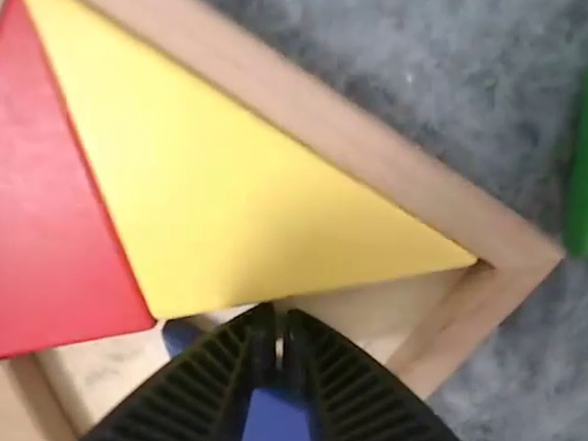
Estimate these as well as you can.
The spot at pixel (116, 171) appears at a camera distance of 10.2 centimetres.
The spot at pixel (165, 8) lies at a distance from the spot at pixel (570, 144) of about 8.1 centimetres.
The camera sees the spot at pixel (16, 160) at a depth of 10.2 centimetres.
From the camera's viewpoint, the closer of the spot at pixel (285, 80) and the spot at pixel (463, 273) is the spot at pixel (285, 80).
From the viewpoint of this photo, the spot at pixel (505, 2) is 9.5 centimetres away.
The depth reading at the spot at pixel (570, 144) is 10.4 centimetres.
